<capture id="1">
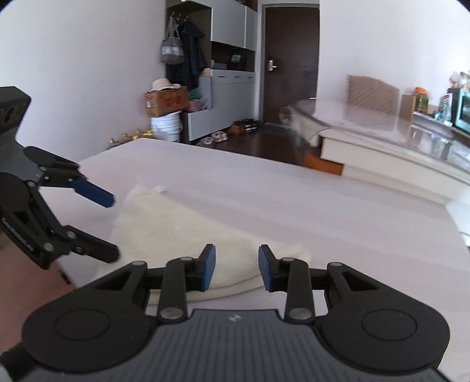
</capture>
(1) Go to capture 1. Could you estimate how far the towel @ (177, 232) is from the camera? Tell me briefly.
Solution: 22.9 cm, roughly.
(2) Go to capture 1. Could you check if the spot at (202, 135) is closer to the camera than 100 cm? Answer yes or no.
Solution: no
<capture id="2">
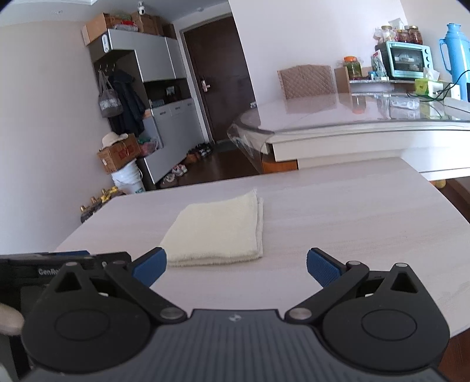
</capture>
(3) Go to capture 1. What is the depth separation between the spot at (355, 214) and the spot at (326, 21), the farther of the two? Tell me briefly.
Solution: Roughly 93.7 cm.
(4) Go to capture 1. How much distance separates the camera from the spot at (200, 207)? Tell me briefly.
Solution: Depth: 28.1 cm.
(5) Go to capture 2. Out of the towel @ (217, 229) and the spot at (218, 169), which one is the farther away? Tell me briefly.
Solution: The spot at (218, 169), I'd say.
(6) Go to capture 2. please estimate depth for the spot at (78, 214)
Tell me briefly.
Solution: Somewhere near 159.4 cm.
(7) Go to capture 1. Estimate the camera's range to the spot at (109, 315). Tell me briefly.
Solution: 4.7 cm from the camera.
